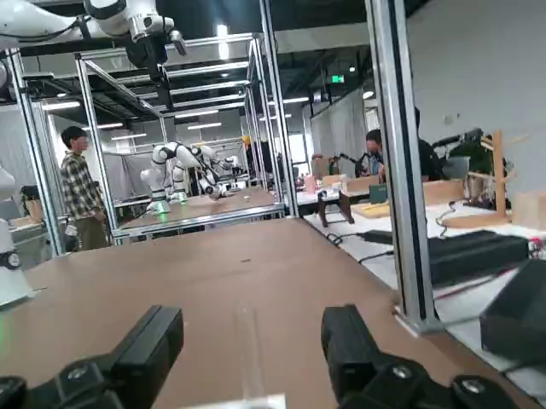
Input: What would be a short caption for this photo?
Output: Robot arms and workbenches in a lab
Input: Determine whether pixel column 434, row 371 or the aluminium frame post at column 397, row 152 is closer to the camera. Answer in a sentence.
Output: Pretty sure it's pixel column 434, row 371.
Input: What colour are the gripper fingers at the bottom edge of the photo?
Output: Black
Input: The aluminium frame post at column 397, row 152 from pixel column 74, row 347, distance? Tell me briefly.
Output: 0.7m
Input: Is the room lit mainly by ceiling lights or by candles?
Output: Ceiling lights
